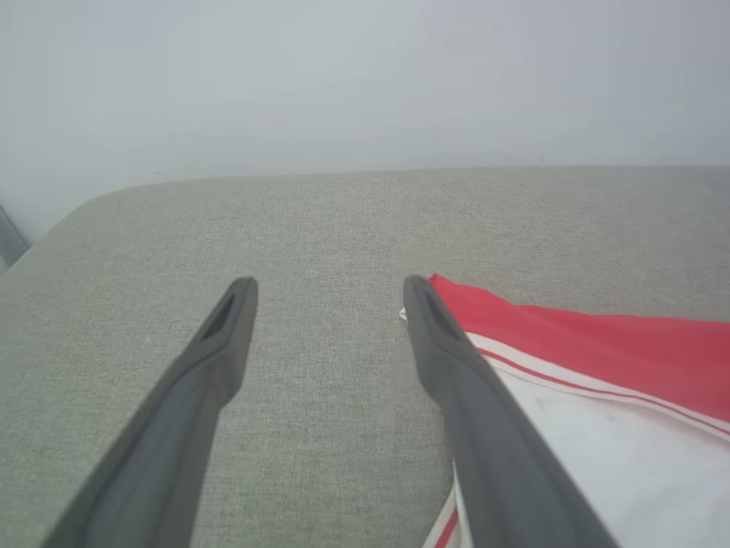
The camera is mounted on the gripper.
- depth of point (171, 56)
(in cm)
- 50.1 cm
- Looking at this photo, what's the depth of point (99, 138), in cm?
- 58.1 cm
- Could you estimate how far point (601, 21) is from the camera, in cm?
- 48.6 cm
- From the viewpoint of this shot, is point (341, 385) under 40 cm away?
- yes
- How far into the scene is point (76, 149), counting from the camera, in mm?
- 591 mm
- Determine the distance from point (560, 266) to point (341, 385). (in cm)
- 19.6 cm
